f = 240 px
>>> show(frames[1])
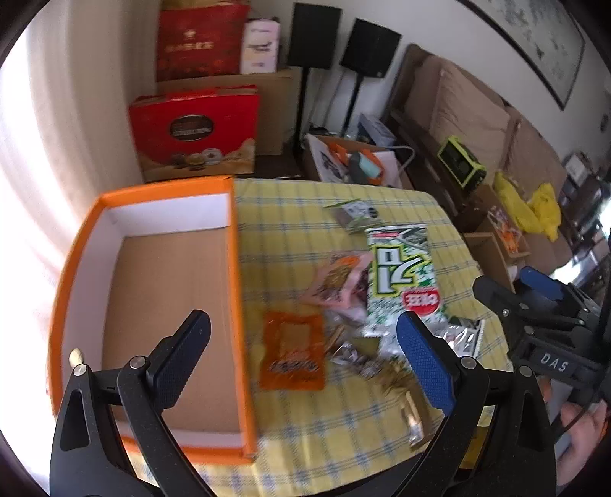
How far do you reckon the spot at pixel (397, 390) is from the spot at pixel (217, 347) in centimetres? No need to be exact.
19

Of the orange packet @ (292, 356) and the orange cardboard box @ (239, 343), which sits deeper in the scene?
orange packet

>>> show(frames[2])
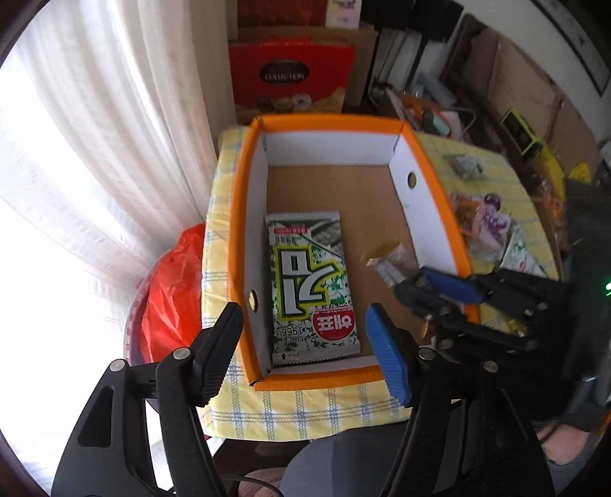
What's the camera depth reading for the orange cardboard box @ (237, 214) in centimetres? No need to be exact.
17

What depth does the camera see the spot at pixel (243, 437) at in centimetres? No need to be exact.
16

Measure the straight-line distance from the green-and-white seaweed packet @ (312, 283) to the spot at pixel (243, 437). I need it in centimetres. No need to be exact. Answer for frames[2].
16

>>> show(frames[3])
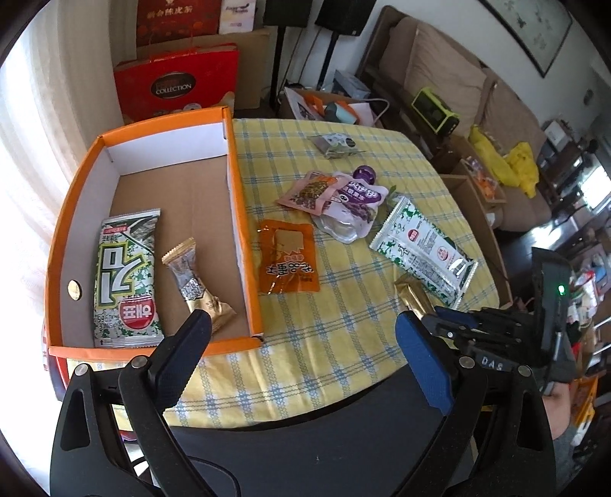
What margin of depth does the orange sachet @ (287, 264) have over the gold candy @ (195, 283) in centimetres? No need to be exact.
4

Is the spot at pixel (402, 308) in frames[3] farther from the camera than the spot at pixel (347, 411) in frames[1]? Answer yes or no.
yes

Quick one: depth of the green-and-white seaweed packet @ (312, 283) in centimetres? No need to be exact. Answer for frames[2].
21

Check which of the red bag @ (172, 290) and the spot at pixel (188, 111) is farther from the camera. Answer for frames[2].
red bag @ (172, 290)

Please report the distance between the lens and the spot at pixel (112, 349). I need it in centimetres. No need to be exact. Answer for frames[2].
26

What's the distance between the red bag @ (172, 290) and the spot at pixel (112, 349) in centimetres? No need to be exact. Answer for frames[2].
16

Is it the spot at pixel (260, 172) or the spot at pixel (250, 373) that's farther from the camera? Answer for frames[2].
spot at pixel (260, 172)

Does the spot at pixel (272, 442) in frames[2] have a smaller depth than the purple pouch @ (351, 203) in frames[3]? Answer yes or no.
yes

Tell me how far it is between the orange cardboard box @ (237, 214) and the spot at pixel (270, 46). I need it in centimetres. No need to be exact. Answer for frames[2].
45

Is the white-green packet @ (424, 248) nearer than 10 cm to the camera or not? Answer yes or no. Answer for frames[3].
no

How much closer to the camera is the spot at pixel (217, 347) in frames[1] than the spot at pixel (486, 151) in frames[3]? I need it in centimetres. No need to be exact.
61

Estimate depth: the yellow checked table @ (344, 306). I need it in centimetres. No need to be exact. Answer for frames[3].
23

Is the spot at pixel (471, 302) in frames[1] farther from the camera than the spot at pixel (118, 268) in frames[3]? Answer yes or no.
yes

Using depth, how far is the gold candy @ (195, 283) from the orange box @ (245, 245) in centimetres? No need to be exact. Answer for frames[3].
7

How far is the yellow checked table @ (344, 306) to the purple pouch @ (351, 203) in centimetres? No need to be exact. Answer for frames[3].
12

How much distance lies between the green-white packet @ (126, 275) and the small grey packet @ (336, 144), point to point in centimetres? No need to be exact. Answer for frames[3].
31

